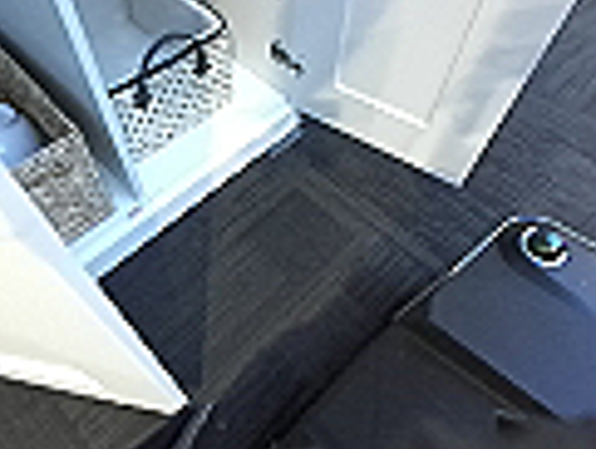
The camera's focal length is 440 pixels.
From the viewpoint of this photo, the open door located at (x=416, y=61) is 28.2 in away.
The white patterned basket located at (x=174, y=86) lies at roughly 31.6 in from the camera.
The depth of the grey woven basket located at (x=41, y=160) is 23.4 in.
